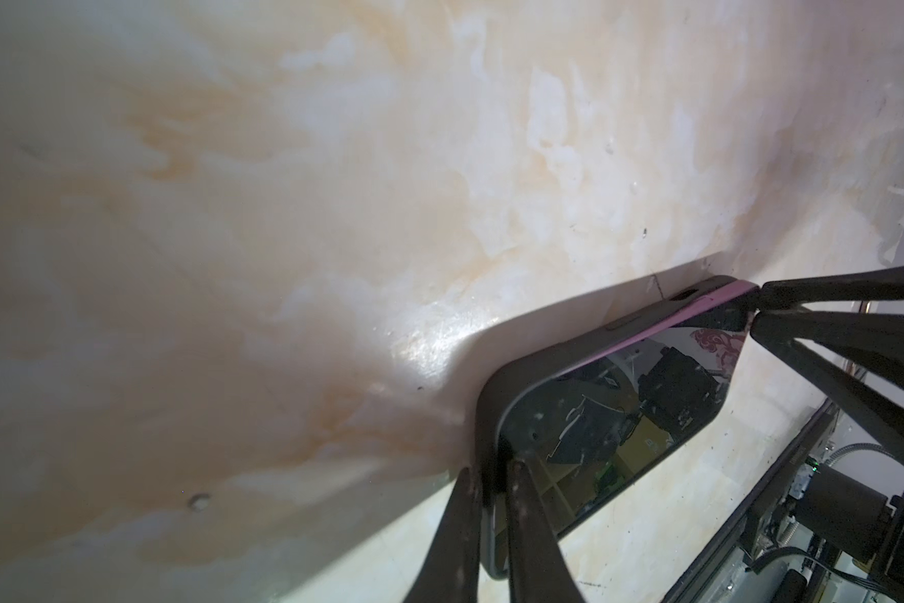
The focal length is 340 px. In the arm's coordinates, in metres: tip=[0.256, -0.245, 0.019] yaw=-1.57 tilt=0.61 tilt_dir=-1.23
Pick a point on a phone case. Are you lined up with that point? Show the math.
Phone case: at (487, 420)
Where the gripper would land if lowered straight down: (489, 491)
Offset right in the picture ≈ 0.001 m
Offset up in the picture ≈ 0.020 m
Picture right, in the arm's axes = (cos(yaw), sin(yaw)) = (cos(-1.57), sin(-1.57)) = (0.001, -1.000)
Picture up, in the arm's axes = (-sin(yaw), cos(yaw)) = (1.000, 0.001)
Move = offset right × picture right + offset up × picture up = 0.001 × (0.001, -1.000) + 0.020 × (1.000, 0.001) = (0.020, -0.001) m
Target = tip + move = (0.256, -0.245) + (0.020, -0.001) = (0.276, -0.246) m
Length of the move = √(0.020² + (-0.001)²) = 0.02002 m
Lined up (within 0.02 m)? 0.02002 ≥ 0.02, so no
